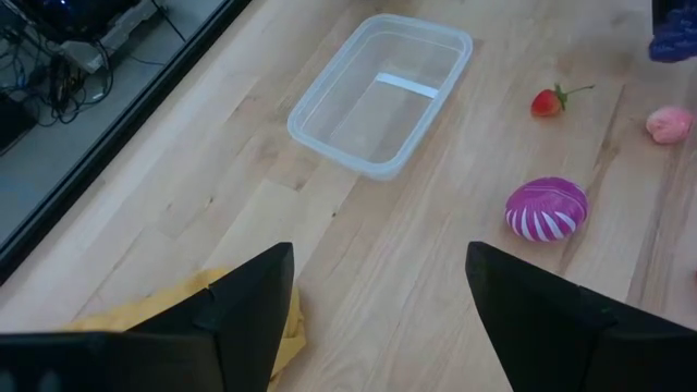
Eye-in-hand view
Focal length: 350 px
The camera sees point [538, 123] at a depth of 0.332 meters.
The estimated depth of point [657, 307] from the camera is 0.248 meters.
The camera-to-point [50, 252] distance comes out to 0.392 meters.
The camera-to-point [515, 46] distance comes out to 0.380 meters.
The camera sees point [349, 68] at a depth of 0.368 meters.
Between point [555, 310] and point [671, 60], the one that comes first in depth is point [555, 310].
